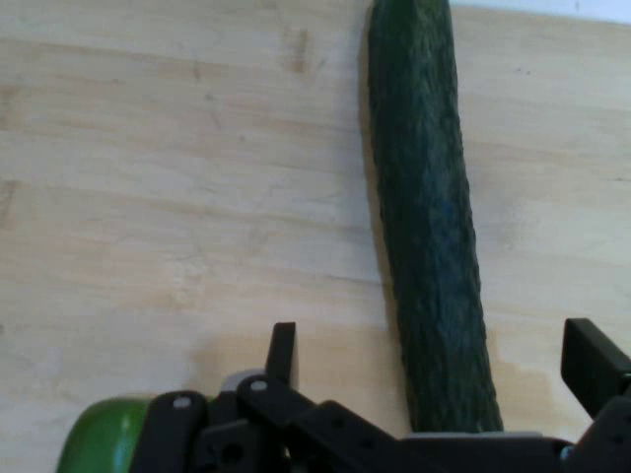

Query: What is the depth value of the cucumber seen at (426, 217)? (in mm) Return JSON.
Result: {"answer_mm": 243}
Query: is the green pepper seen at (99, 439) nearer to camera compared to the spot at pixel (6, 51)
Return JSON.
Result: {"answer": true}
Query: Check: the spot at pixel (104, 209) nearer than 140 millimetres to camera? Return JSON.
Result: {"answer": false}
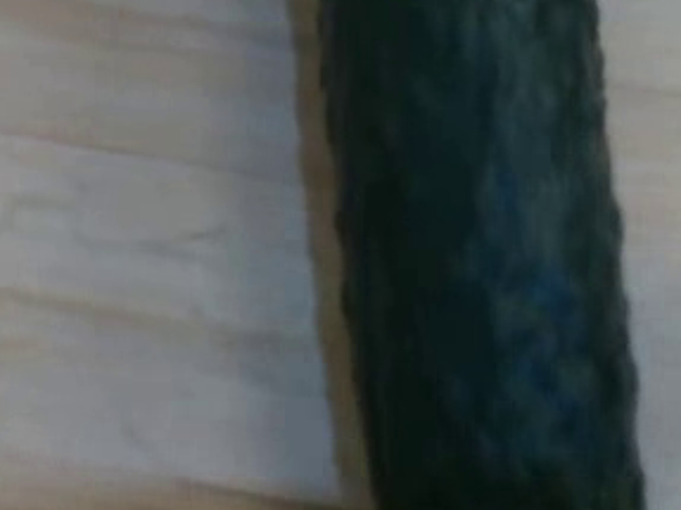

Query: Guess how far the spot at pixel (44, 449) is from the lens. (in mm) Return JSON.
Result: {"answer_mm": 212}
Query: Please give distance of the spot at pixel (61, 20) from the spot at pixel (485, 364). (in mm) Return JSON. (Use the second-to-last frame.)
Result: {"answer_mm": 265}
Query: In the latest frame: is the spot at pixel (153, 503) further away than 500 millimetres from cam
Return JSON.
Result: {"answer": false}
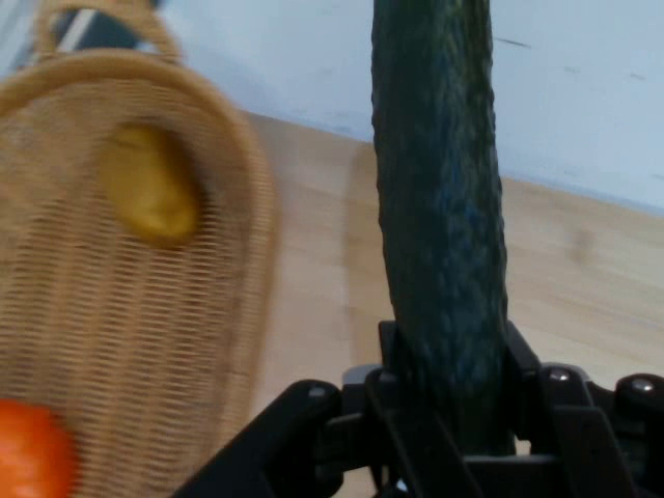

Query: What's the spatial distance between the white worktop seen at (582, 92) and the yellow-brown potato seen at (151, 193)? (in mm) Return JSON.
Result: {"answer_mm": 301}
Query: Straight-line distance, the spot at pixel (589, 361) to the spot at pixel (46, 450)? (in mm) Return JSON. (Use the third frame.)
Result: {"answer_mm": 332}
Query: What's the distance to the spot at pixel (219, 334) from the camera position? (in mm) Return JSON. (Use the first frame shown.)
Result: {"answer_mm": 273}
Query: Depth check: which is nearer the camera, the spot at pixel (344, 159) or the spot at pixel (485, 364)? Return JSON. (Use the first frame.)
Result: {"answer": "spot at pixel (485, 364)"}
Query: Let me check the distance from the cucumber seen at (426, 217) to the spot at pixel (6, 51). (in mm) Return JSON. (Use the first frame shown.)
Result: {"answer_mm": 229}
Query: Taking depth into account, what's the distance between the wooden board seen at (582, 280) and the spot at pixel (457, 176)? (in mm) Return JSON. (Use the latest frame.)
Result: {"answer_mm": 280}
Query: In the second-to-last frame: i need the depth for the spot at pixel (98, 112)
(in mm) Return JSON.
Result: {"answer_mm": 224}
